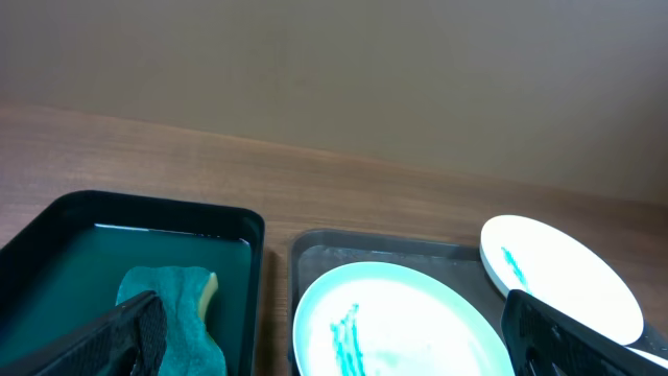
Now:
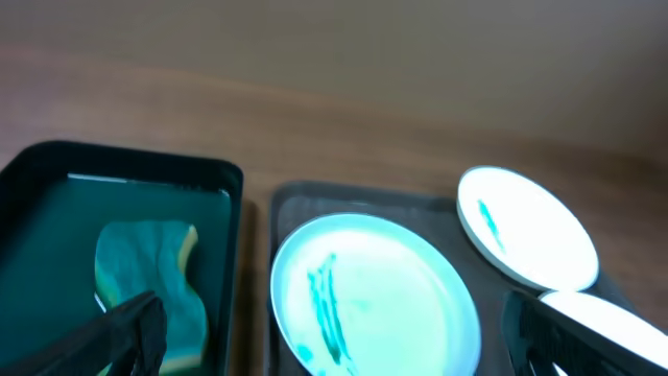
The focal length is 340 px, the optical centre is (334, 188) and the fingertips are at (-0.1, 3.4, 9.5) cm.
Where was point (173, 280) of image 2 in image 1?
[193, 327]
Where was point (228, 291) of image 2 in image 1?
[249, 340]
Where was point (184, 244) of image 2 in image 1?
[204, 291]
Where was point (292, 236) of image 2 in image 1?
[314, 284]
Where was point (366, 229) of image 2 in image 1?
[390, 278]
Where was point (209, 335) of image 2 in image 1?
out of view
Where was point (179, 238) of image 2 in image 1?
[200, 284]
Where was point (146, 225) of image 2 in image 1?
[168, 270]
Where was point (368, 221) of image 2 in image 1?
[392, 270]
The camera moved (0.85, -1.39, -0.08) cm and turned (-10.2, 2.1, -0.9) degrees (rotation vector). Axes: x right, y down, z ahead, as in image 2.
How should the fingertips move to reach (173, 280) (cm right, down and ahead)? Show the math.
Same point in image 1: (193, 327)
Lens distortion: small
Corrected for the turn = (193, 327) rotated by (10.2, -2.1, 0.9) degrees = (185, 260)
Shift in y = 260 - 280 = -20 px
Pixels from centre = 260 - 188 = 72 px
Depth = (focal length * move down - pixels from centre * move ahead) / shift = (340 * (-1.39) - 72 * (-0.08)) / (-20) = (-472.6 - (-5.76)) / (-20) = -466.84 / (-20) = 23.3 cm
Right of the camera = (x - centre x) * depth / focal length = (173 - 334) * 23.3 / 340 = -11.0 cm
Down from the camera = (y - centre y) * depth / focal length = (280 - 188) * 23.3 / 340 = 6.3 cm
Offset = (right, down, depth) - fingertips = (-11.0, 6.3, 23.3) - (-0.1, 3.4, 9.5) = (-10.9, 2.9, 13.8) cm
Between the fingers? no
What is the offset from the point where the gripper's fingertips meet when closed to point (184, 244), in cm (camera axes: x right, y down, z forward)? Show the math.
Same point in image 1: (204, 291)
Lens distortion: small
Corrected for the turn = (204, 291) rotated by (10.2, -2.1, 0.9) degrees = (193, 227)
Shift in y = 227 - 244 = -17 px
Pixels from centre = 227 - 188 = 39 px
Depth = (focal length * move down - pixels from centre * move ahead) / shift = (340 * (-1.39) - 39 * (-0.08)) / (-17) = (-472.6 - (-3.12)) / (-17) = -469.48 / (-17) = 27.6 cm
Right of the camera = (x - centre x) * depth / focal length = (184 - 334) * 27.6 / 340 = -12.2 cm
Down from the camera = (y - centre y) * depth / focal length = (244 - 188) * 27.6 / 340 = 4.5 cm
Offset = (right, down, depth) - fingertips = (-12.2, 4.5, 27.6) - (-0.1, 3.4, 9.5) = (-12.1, 1.1, 18.1) cm
Between the fingers? no
